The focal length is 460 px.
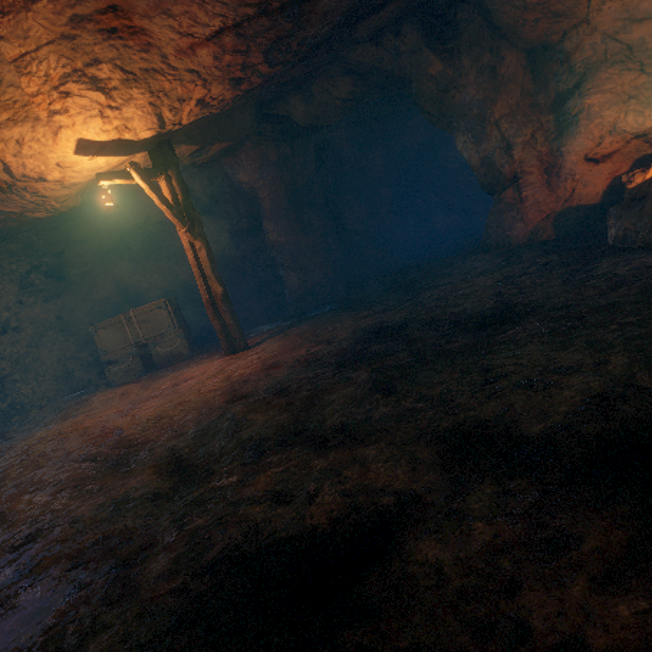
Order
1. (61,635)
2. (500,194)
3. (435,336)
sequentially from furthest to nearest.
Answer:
(500,194)
(435,336)
(61,635)

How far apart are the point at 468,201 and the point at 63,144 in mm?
15399

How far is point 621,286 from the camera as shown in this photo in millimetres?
4805

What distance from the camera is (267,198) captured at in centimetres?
1295

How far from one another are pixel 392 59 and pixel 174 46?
4903 millimetres

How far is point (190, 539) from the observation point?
9.06 ft

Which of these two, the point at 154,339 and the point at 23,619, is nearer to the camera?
the point at 23,619

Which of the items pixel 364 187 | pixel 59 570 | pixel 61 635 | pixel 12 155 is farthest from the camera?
pixel 364 187

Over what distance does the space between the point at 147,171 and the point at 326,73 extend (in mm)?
4593

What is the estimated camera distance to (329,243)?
555 inches

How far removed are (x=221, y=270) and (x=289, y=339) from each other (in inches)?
290

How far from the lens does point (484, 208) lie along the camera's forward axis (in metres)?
18.5

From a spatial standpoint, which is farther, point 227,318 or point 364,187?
point 364,187

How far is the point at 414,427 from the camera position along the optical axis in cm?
319

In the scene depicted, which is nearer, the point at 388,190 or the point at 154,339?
the point at 154,339

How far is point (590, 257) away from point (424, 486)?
5576 mm

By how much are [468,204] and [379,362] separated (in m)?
15.9

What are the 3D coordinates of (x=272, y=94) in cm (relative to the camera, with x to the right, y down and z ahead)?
(-124, -532, 1026)

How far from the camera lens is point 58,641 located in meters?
2.21

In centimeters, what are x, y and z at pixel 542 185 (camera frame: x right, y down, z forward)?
(450, -294, 958)

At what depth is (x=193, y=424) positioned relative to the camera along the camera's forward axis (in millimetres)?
5464

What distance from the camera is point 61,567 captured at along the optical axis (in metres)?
2.98

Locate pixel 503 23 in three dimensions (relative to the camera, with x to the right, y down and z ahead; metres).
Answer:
(3.49, -5.97, 8.90)
